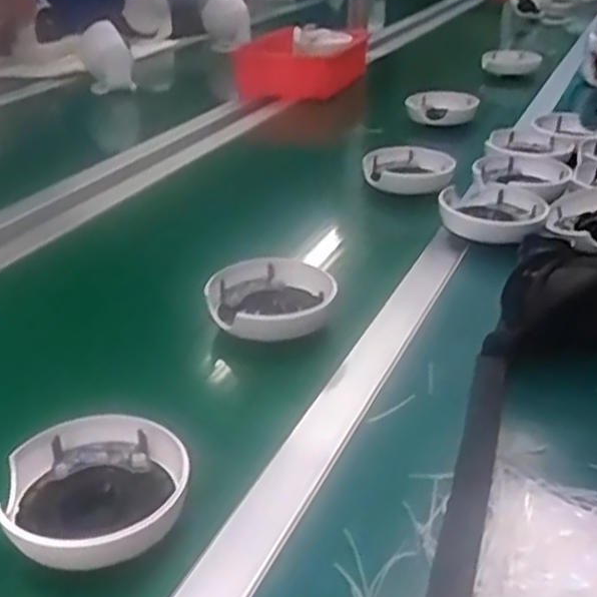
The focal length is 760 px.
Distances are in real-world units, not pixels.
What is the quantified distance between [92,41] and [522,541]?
1314 millimetres

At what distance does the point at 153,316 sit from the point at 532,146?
1.079m

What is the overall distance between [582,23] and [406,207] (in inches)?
71.52

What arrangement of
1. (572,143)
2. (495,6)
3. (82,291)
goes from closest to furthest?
(572,143) < (82,291) < (495,6)

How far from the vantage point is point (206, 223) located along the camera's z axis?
173.2cm

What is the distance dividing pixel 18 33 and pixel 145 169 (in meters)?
0.473

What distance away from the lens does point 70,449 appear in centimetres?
51.1

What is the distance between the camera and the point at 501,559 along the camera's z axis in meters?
0.446

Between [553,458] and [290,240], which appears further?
[290,240]

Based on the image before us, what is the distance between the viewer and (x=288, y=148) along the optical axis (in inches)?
61.19

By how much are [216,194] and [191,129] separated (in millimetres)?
198

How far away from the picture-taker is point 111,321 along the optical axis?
1842 millimetres

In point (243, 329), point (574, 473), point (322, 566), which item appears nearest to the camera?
point (322, 566)

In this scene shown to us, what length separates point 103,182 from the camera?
1.610 metres

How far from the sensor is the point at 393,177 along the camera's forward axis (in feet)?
3.176

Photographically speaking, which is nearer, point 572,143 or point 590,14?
point 572,143

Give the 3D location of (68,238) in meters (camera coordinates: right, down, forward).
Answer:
(-0.519, -0.135, 1.696)

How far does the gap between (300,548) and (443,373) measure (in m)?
0.214

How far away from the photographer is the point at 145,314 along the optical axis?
1.859m

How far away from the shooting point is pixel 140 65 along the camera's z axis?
1993mm

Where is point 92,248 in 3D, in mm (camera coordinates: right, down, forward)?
(-471, -114, 1722)

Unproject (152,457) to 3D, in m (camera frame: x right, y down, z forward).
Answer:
(-0.100, 0.109, 0.519)
